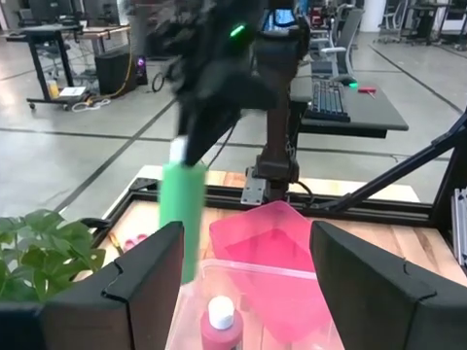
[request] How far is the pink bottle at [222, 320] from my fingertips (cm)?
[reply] roughly 26.2 centimeters
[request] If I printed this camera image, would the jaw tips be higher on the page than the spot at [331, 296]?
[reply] yes
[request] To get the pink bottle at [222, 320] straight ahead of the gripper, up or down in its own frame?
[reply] down
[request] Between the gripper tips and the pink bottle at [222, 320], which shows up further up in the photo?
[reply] the gripper tips
